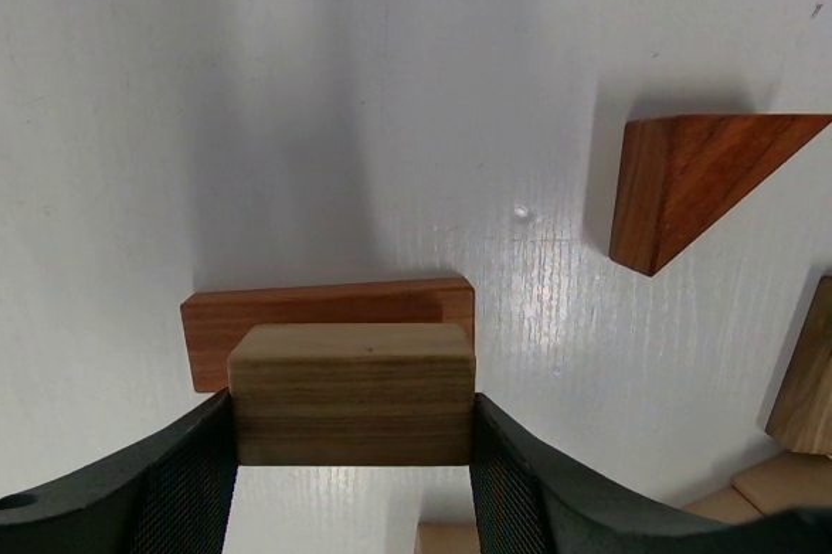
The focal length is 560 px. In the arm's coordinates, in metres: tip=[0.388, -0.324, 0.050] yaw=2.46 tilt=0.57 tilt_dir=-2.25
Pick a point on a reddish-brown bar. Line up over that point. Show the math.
Reddish-brown bar: pixel (329, 303)
Where the gripper would land: (354, 402)
Gap right in the picture ≈ -0.009 m
Gap up in the picture ≈ 0.019 m
Picture right, in the arm's axes = (cos(yaw), sin(yaw)) = (cos(2.46), sin(2.46)) = (-0.777, 0.630)
Picture up, in the arm's axes = (-sin(yaw), cos(yaw)) = (-0.630, -0.777)
Move = gap right × picture right + gap up × picture up = -0.009 × (-0.777, 0.630) + 0.019 × (-0.630, -0.777) = (-0.005, -0.020) m
Target = tip + move = (0.388, -0.324) + (-0.005, -0.020) = (0.383, -0.344) m
Length of the move = √((-0.005)² + (-0.020)²) = 0.021 m
Lined up already (within 0.02 m)? 0.021 ≥ 0.02, so no
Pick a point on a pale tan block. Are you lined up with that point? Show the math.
Pale tan block: pixel (352, 383)
Where the gripper would land: (354, 402)
Gap right in the picture ≈ 0.000 m
Gap up in the picture ≈ 0.011 m
Picture right, in the arm's axes = (cos(yaw), sin(yaw)) = (cos(2.46), sin(2.46)) = (-0.777, 0.630)
Picture up, in the arm's axes = (-sin(yaw), cos(yaw)) = (-0.630, -0.777)
Move = gap right × picture right + gap up × picture up = 0.000 × (-0.777, 0.630) + 0.011 × (-0.630, -0.777) = (-0.007, -0.009) m
Target = tip + move = (0.388, -0.324) + (-0.007, -0.009) = (0.381, -0.333) m
Length of the move = √((-0.007)² + (-0.009)²) = 0.011 m
Lined up (within 0.02 m)? 0.011 < 0.02, so yes
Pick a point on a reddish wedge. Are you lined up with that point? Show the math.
Reddish wedge: pixel (690, 169)
Where the gripper would land: (354, 402)
Gap right in the picture ≈ 0.086 m
Gap up in the picture ≈ 0.061 m
Picture right, in the arm's axes = (cos(yaw), sin(yaw)) = (cos(2.46), sin(2.46)) = (-0.777, 0.630)
Picture up, in the arm's axes = (-sin(yaw), cos(yaw)) = (-0.630, -0.777)
Move = gap right × picture right + gap up × picture up = 0.086 × (-0.777, 0.630) + 0.061 × (-0.630, -0.777) = (-0.105, 0.007) m
Target = tip + move = (0.388, -0.324) + (-0.105, 0.007) = (0.283, -0.317) m
Length of the move = √((-0.105)² + 0.007²) = 0.105 m
Lined up (within 0.02 m)? 0.105 ≥ 0.02, so no
